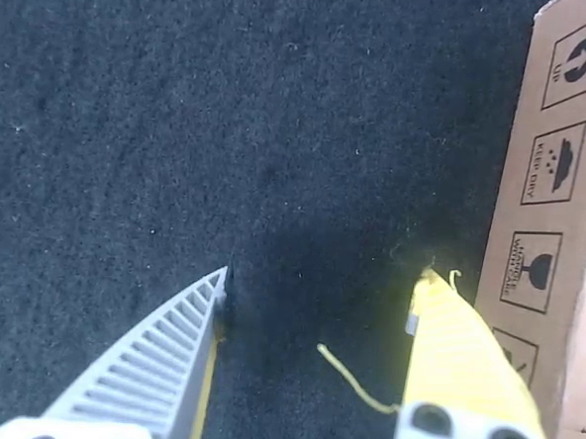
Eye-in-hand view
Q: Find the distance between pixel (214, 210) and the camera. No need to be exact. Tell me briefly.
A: 0.15 m.
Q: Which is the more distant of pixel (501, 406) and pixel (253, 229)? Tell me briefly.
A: pixel (253, 229)
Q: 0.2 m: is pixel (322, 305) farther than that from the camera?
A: No.
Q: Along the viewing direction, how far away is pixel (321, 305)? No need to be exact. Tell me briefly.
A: 0.16 m, roughly.
